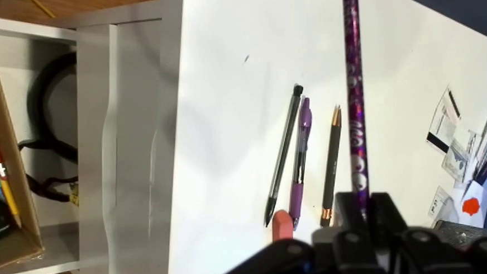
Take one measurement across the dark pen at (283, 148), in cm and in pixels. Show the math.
Actual span ≈ 14.6 cm
Endpoints: (265, 225), (299, 85)
Apparent span = √((299 − 265)² + (225 − 85)²) = 144 px
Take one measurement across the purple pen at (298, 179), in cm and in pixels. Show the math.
Actual span ≈ 13.6 cm
Endpoints: (293, 225), (307, 98)
Apparent span = √((307 − 293)² + (225 − 98)²) = 128 px
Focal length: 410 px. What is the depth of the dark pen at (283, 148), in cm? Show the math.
Distance from the camera = focal length × actual span ÷ apparent span = 410 × 14.6 ÷ 144 = 41.6 cm
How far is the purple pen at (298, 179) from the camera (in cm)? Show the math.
Distance from the camera = focal length × actual span ÷ apparent span = 410 × 13.6 ÷ 128 = 43.6 cm
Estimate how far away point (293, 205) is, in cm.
44.0
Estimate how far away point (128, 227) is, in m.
0.446
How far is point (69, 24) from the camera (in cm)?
51.2
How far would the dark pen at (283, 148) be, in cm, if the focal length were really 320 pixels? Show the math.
Distance from the camera = focal length × actual span ÷ apparent span = 320 × 14.6 ÷ 144 = 32.4 cm
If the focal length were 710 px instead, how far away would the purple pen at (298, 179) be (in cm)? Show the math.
Distance from the camera = focal length × actual span ÷ apparent span = 710 × 13.6 ÷ 128 = 75.4 cm
